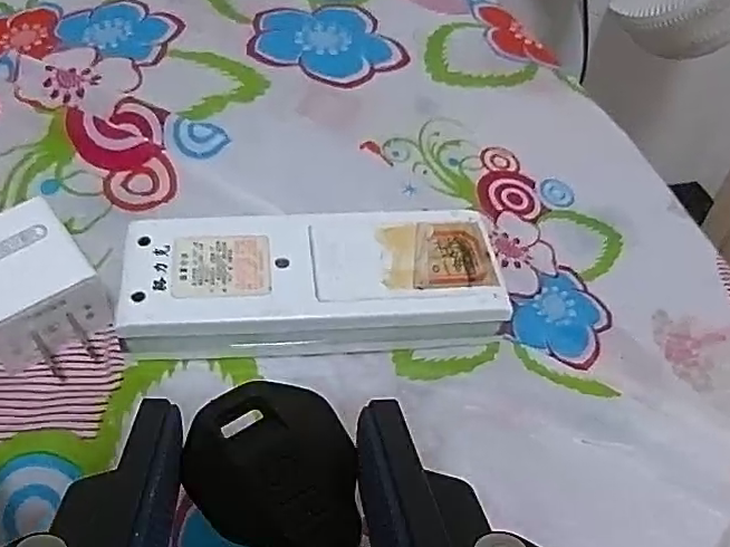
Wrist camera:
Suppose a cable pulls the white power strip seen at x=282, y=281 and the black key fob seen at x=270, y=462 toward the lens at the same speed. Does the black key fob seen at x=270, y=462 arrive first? yes
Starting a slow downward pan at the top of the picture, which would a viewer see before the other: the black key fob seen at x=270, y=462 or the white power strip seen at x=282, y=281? the white power strip
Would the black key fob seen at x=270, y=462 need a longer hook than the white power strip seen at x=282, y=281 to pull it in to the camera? no
